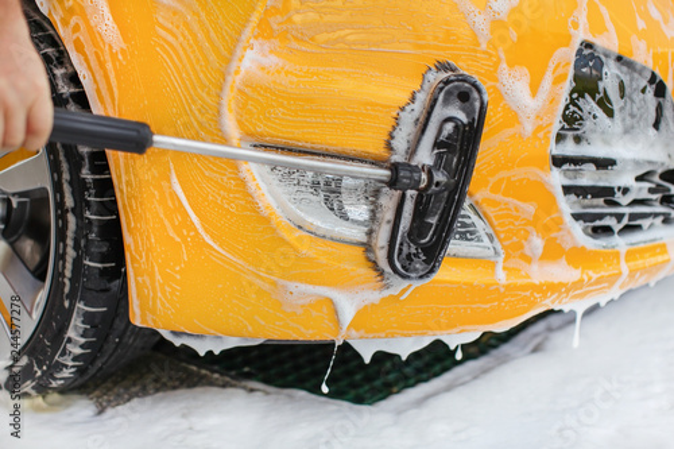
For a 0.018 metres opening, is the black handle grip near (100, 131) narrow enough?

no

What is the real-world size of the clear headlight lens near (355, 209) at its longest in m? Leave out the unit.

0.32

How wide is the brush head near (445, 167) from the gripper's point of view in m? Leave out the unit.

0.10

